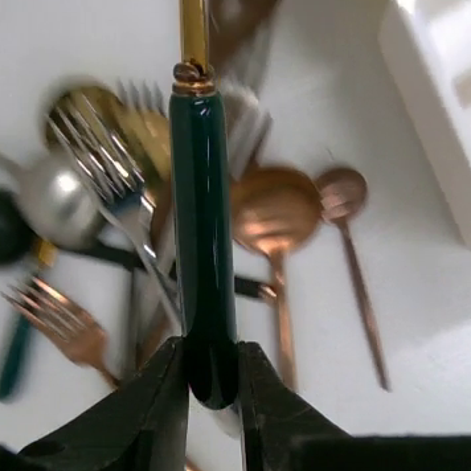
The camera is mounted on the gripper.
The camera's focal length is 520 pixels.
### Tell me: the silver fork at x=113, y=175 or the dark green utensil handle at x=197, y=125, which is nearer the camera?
dark green utensil handle

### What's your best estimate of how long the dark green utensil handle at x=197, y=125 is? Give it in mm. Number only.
77

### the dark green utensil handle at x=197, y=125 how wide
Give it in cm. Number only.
1.3

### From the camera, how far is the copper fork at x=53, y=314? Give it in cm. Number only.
28.9

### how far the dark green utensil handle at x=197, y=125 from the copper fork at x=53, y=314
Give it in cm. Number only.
20.5

